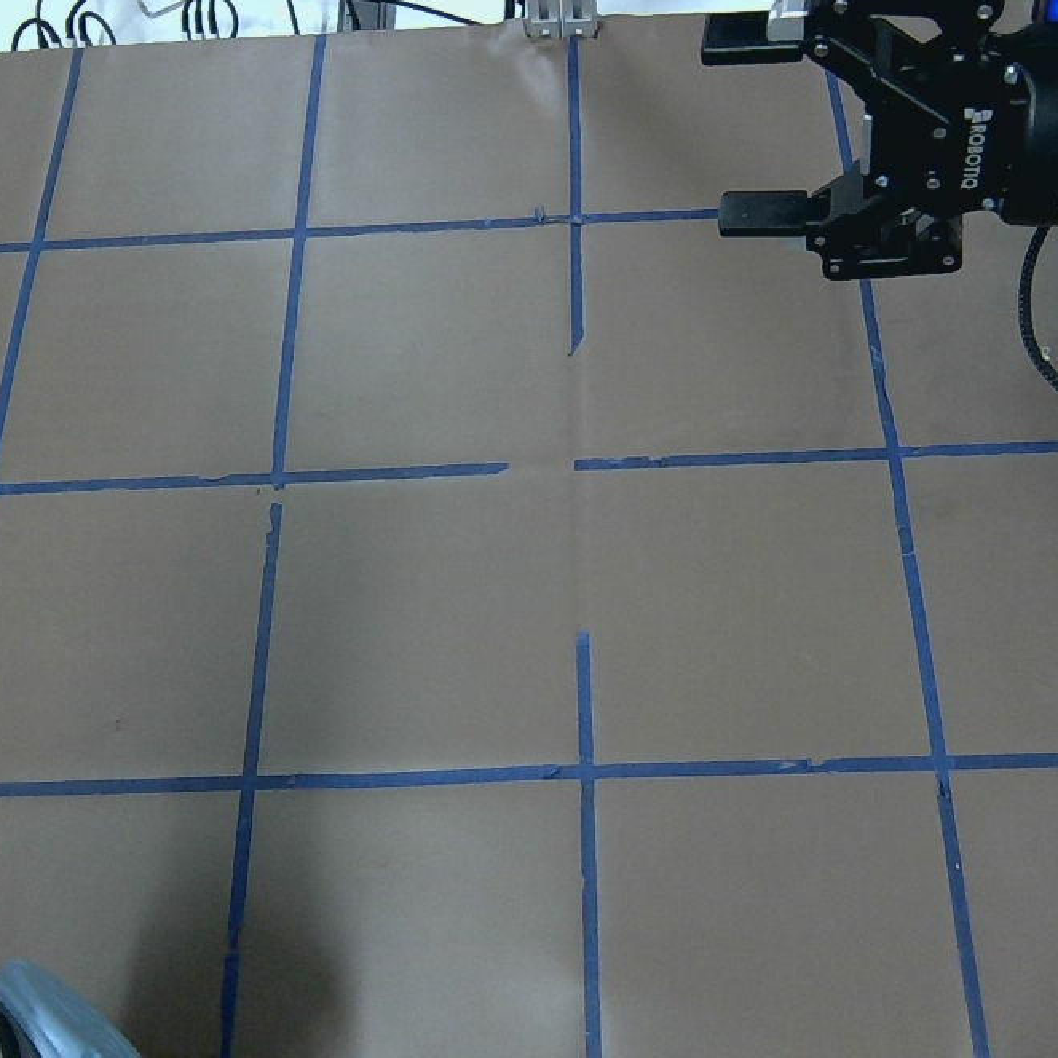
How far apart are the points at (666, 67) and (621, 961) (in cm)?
77.3
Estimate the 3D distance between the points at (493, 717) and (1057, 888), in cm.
39.5
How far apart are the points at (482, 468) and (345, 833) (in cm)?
29.4
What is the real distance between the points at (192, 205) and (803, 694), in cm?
68.2
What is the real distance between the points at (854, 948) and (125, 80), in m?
0.995
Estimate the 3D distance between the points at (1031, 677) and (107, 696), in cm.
67.4
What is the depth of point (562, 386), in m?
0.913
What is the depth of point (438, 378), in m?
0.920
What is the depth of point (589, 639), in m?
0.826
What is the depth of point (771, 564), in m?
0.840
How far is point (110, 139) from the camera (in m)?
1.047
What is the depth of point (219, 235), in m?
0.996
